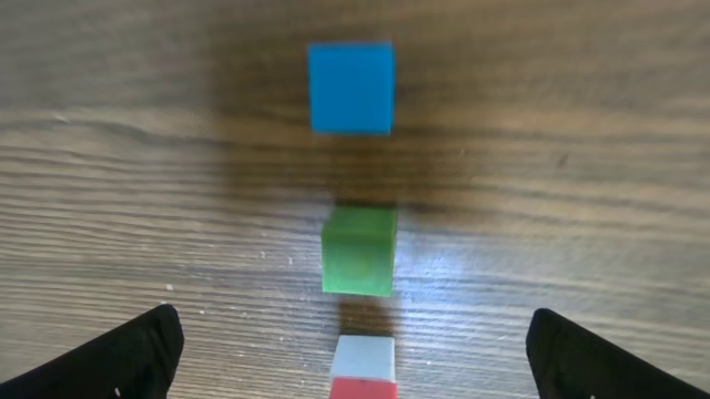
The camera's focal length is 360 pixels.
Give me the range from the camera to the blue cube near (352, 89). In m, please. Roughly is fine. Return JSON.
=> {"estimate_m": 0.11}
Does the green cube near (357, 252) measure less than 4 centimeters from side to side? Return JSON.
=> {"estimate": true}
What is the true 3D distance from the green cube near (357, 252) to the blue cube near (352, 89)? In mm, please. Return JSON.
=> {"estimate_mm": 55}
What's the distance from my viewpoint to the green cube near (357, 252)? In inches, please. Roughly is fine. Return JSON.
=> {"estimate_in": 5}
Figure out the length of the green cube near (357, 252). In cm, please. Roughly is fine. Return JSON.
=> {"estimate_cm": 4}
